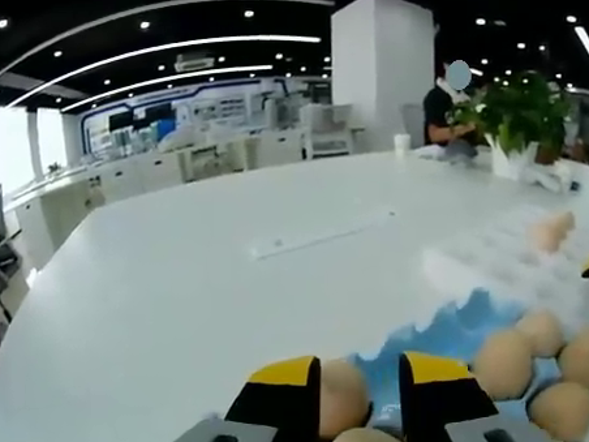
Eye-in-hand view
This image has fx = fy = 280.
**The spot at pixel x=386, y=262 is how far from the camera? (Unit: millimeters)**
It's 308 mm away.

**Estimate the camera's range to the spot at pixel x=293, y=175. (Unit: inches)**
The camera is 31.0 in from the spot at pixel x=293, y=175.

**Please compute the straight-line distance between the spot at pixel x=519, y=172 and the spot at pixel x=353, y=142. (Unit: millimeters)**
They're about 2433 mm apart.

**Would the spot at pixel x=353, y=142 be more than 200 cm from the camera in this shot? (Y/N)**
Y

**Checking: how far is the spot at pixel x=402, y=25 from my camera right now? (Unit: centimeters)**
260.7 cm or so.

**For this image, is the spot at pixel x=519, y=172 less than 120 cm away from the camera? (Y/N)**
Y

